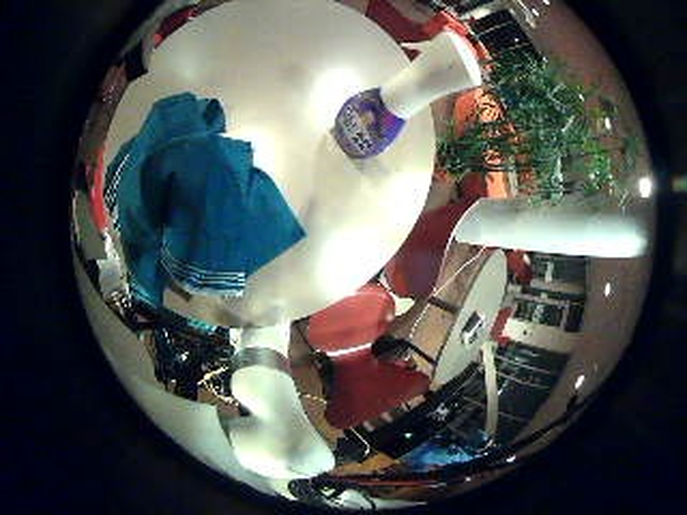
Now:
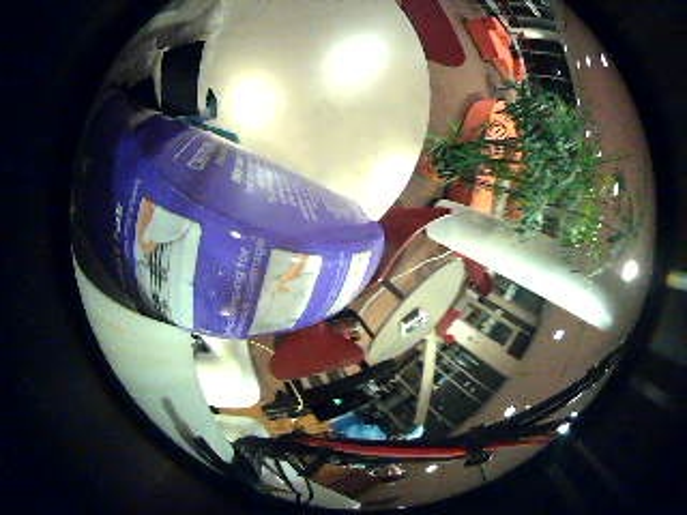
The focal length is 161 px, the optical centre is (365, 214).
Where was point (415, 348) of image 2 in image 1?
[473, 362]
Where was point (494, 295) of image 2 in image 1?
[535, 281]
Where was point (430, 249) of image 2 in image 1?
[462, 255]
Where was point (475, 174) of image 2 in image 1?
[484, 160]
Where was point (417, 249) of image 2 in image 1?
[450, 258]
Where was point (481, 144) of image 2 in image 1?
[480, 128]
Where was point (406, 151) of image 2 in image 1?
[423, 141]
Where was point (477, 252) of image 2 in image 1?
[511, 237]
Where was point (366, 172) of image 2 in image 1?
[393, 167]
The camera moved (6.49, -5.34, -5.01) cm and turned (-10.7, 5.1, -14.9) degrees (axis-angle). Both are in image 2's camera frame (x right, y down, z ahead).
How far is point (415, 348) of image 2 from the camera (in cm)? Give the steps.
In image 1: (473, 362)
Lens distortion: too large to triangulate
Depth by eye ≈ 325.7 cm
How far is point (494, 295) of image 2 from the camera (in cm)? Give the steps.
In image 1: (535, 281)
Lens distortion: too large to triangulate
Depth by eye ≈ 308.3 cm
